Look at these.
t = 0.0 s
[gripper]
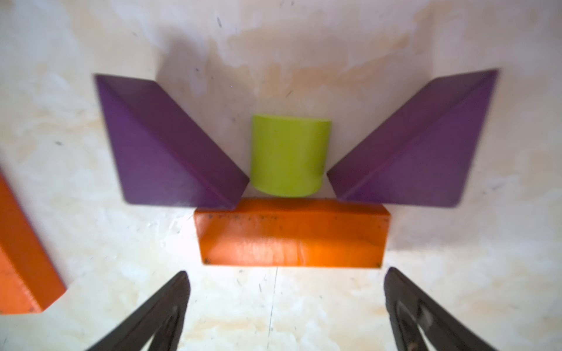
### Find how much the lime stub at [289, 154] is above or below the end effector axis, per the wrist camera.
2.3 inches up.

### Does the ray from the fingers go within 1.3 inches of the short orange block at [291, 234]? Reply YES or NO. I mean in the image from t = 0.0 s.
YES.

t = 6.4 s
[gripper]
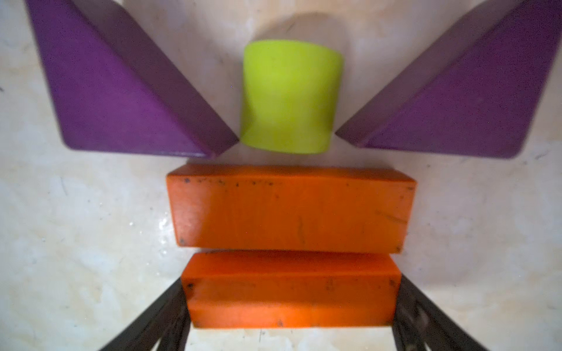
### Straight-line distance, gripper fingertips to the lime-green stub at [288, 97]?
3.2 inches.

